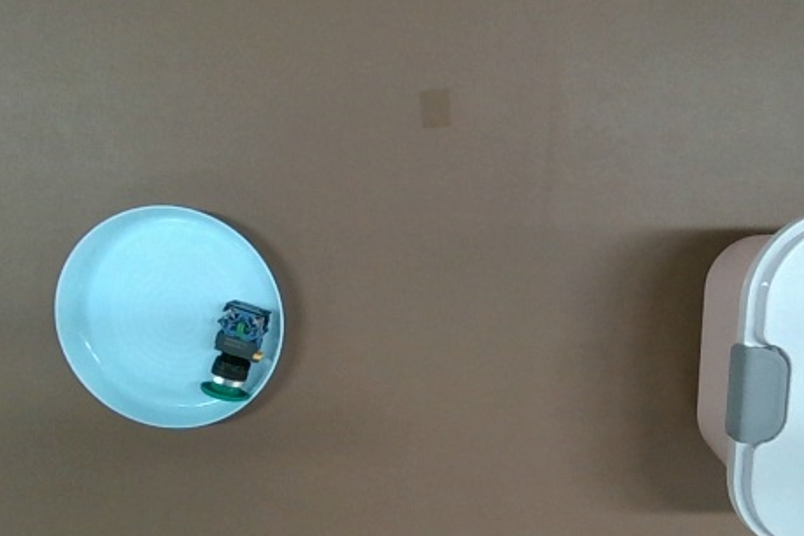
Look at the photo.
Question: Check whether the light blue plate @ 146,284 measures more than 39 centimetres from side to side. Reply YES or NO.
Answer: NO

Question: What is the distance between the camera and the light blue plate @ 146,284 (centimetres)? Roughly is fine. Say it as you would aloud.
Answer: fifty-six centimetres

